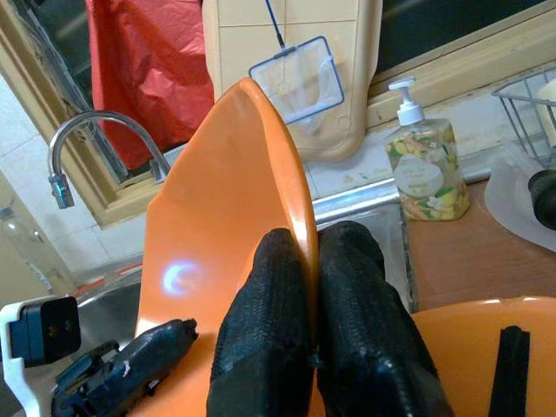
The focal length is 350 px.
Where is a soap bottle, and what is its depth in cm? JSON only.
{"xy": [421, 149], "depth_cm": 42.3}
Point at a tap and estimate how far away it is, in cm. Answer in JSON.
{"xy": [56, 178], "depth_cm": 58.0}
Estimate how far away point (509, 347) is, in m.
0.24
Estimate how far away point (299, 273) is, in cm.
7.4
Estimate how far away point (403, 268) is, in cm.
38.8
